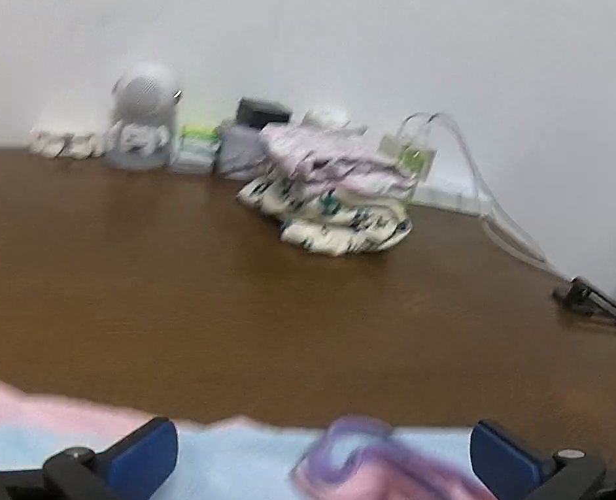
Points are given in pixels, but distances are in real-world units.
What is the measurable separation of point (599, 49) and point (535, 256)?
472 millimetres

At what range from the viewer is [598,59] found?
77.0 centimetres

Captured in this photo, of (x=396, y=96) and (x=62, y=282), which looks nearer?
(x=62, y=282)

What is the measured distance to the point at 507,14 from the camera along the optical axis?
691 mm

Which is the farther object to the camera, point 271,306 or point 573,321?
point 573,321

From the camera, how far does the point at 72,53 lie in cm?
55.7

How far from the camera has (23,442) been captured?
18.6 cm

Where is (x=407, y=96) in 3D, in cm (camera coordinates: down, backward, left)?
(-24.0, -72.1, -15.1)

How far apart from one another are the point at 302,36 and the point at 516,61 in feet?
1.221

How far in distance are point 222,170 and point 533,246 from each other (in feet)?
2.155

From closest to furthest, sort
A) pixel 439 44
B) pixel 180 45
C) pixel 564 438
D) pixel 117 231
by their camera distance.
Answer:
1. pixel 564 438
2. pixel 117 231
3. pixel 180 45
4. pixel 439 44

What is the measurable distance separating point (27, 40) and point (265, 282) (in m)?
0.477

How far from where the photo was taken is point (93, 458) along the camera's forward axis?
97 millimetres

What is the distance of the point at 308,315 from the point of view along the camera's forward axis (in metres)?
0.366

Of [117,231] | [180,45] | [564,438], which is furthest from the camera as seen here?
[180,45]

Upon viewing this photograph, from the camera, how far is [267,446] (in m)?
0.231

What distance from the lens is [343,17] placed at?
2.099ft

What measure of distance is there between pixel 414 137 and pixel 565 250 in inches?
18.93

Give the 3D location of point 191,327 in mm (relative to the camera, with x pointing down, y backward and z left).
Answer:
(50, -317, 78)

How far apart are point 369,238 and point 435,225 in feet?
0.669

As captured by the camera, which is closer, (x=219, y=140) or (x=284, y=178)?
(x=284, y=178)

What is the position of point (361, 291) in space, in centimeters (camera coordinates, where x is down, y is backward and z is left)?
(3.6, -42.2, -4.7)

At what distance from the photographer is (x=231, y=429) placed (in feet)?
0.778
